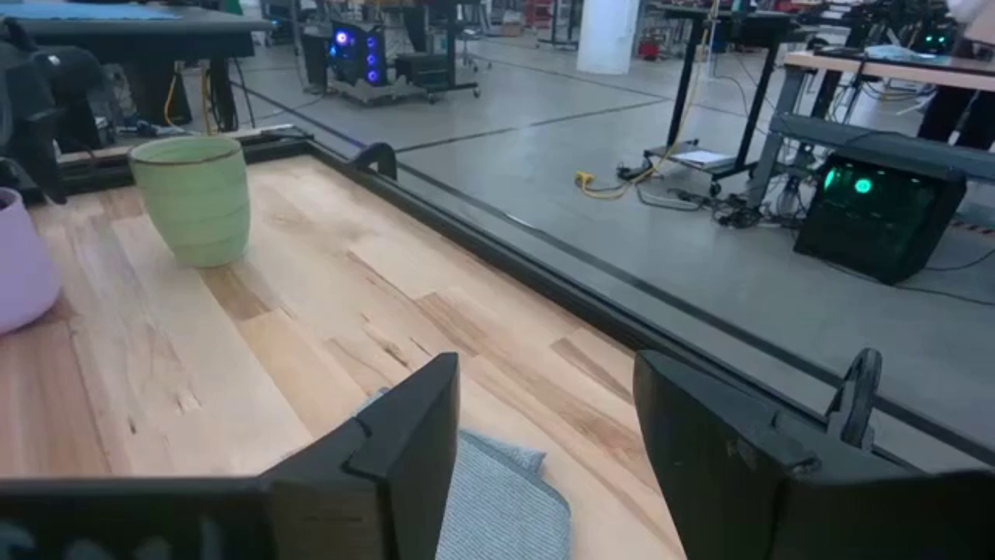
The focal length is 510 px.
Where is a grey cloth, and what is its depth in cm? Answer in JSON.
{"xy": [506, 523], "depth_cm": 24.9}
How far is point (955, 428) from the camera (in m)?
1.46
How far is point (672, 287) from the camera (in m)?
2.10
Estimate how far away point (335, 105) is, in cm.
452.2
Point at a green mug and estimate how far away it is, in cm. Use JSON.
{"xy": [188, 170], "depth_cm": 41.2}
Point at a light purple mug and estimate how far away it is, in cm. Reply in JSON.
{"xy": [28, 277], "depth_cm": 37.8}
